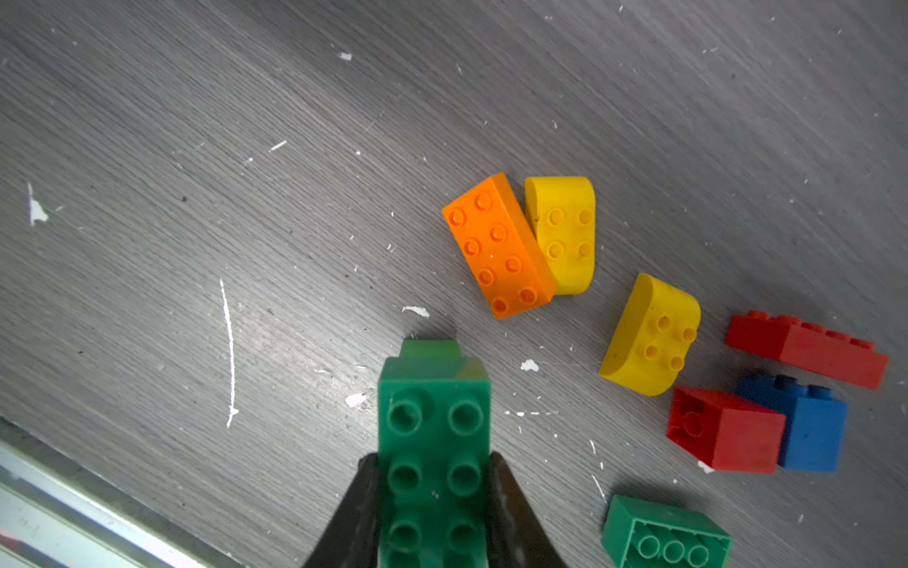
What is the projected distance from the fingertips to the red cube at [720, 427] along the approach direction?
5.9 centimeters
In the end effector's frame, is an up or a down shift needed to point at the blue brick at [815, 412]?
down
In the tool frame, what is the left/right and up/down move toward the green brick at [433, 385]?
left: 0.2 centimeters / up: 2.9 centimeters
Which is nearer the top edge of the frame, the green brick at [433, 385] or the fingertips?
the green brick at [433, 385]
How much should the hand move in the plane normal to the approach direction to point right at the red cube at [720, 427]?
right: 15.0 centimeters / down: 5.0 centimeters
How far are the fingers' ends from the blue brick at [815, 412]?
21.7 centimeters
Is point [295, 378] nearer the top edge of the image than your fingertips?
yes
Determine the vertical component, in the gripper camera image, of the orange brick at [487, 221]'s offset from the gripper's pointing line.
up: 4.5 centimeters
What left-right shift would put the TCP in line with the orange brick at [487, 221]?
right: 2.3 centimeters
